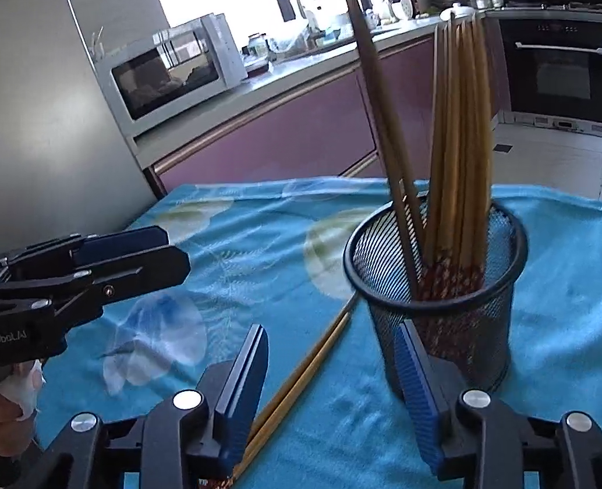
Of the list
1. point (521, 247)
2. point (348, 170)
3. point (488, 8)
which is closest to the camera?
point (521, 247)

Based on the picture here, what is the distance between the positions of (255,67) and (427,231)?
1.21m

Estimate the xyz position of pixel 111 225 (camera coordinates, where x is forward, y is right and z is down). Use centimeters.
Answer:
(61.1, -36.0, -3.6)

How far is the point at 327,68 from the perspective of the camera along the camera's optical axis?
1.00 meters

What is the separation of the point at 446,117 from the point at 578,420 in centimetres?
16.2

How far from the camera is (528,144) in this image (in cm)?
174.2

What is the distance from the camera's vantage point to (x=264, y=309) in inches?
12.19

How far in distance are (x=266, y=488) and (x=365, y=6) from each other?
252.8 cm

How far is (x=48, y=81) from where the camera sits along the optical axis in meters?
0.46

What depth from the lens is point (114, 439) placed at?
6.9 centimetres

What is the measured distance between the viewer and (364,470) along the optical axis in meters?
0.17

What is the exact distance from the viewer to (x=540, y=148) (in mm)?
1666

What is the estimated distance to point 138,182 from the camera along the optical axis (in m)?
0.64

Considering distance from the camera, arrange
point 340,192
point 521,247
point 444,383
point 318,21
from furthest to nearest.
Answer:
point 318,21 > point 340,192 > point 521,247 > point 444,383

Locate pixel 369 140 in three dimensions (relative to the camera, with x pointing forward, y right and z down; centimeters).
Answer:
(120.7, 23.7, -36.9)

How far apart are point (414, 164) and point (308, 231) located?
1.20 meters

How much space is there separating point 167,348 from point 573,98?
2385mm

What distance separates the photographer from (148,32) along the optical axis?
1103mm

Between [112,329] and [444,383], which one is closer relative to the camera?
[444,383]

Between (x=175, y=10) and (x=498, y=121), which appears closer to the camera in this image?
(x=175, y=10)

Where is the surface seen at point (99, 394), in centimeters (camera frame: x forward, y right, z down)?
(28.3, -19.6, 14.3)

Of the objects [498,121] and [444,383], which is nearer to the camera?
[444,383]

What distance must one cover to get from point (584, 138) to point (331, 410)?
231.6 cm
